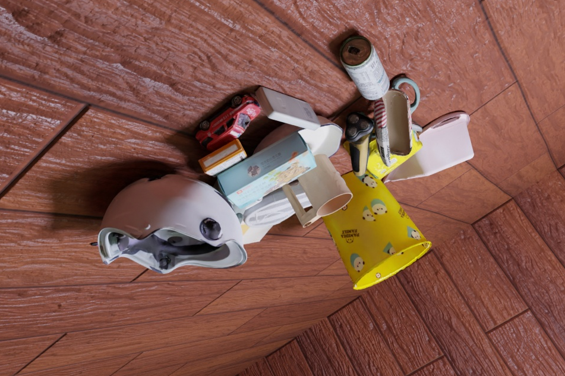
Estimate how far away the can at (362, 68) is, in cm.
94.7
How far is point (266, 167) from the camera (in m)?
0.98
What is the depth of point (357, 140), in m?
1.11
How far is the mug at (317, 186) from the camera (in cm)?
112.7
